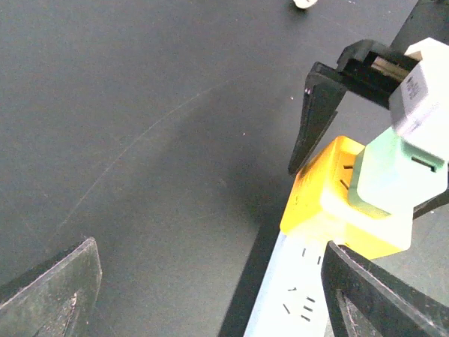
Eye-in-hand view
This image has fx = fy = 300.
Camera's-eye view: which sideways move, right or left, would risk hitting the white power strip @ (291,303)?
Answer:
right
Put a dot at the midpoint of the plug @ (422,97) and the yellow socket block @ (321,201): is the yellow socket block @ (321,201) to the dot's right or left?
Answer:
left
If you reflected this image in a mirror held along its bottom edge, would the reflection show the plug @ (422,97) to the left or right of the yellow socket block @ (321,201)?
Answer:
right
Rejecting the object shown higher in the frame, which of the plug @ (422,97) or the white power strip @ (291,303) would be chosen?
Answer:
the white power strip
